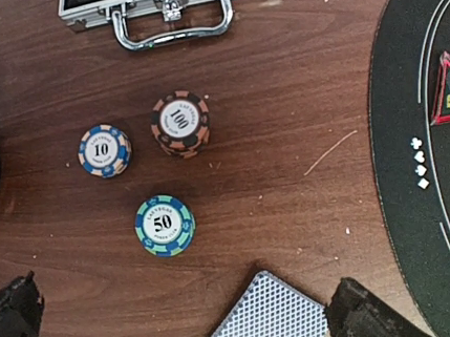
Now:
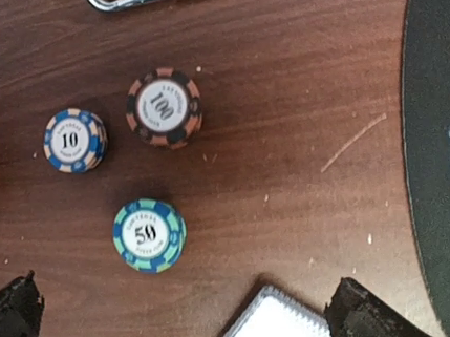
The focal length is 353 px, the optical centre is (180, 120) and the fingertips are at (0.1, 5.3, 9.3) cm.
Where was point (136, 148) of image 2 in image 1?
[155, 158]
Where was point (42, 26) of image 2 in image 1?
[77, 60]
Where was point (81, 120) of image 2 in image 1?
[111, 133]
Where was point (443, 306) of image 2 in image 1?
[418, 290]
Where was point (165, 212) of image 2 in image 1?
[178, 206]
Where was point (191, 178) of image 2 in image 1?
[199, 182]
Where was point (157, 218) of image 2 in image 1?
[173, 210]
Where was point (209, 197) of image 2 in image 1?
[214, 197]
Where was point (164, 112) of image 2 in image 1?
[181, 123]
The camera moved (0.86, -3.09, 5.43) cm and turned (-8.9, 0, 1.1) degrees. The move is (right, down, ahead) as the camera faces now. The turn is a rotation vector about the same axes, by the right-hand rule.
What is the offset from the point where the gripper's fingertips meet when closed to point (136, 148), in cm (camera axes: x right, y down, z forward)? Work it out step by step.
Same point in image 1: (155, 158)
Lens distortion: small
With the camera's turn undone = (155, 158) rotated by (8.9, 0, -1.1) degrees = (155, 103)
Disparity in y = 103 - 148 = -45 px
Pixels from centre = 103 - 120 = -17 px
Depth = (focal length · move down - pixels from centre · move ahead) / disparity = (353 · (-3.09) - (-17) · 5.43) / (-45) = (-1090.77 - (-92.31)) / (-45) = -998.46 / (-45) = 22.2 cm
Right of the camera = (x - centre x) · depth / focal length = (136 - 180) · 22.2 / 353 = -2.8 cm
Down from the camera = (y - centre y) · depth / focal length = (148 - 120) · 22.2 / 353 = 1.8 cm
From the fingertips = (right, down, depth) - fingertips = (-2.8, 1.8, 22.2) - (0.1, 5.3, 9.3) = (-2.9, -3.5, 12.9) cm
Between the fingers? no
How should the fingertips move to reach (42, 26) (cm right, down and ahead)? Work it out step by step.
Same point in image 1: (77, 60)
Lens distortion: too large to triangulate
Estimated depth ≈ 25.5 cm
Right of the camera ≈ -10.7 cm
Down from the camera ≈ -7.3 cm
From the fingertips = (right, down, depth) - fingertips = (-10.7, -7.3, 25.5) - (0.1, 5.3, 9.3) = (-10.8, -12.6, 16.2) cm
Between the fingers? no
